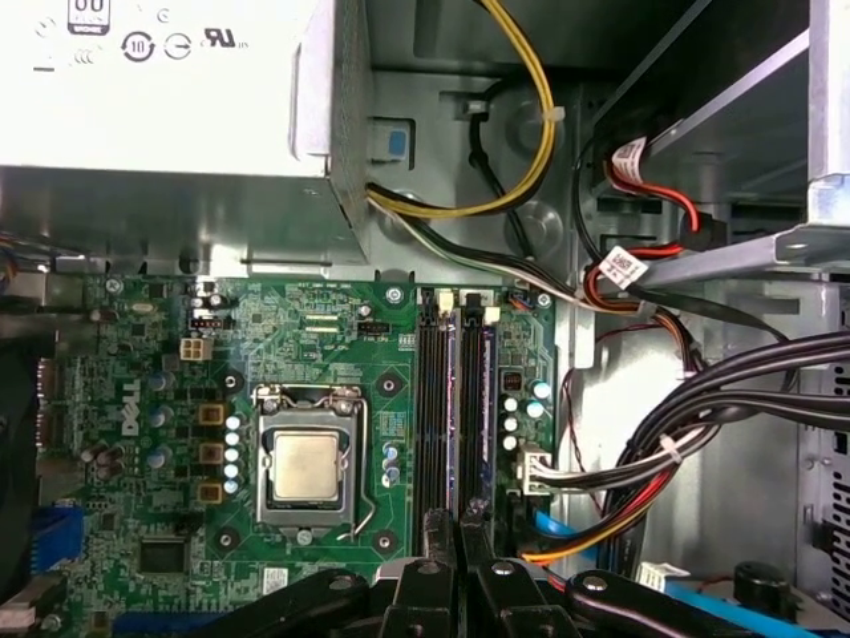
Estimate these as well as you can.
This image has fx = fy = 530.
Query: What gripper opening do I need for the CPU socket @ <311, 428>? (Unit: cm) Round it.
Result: ~5 cm.
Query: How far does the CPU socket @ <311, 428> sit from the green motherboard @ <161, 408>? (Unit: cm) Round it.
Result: ~7 cm.
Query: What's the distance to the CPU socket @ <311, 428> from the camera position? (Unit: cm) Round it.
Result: ~25 cm.
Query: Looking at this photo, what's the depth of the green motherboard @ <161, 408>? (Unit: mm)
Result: ~247 mm.
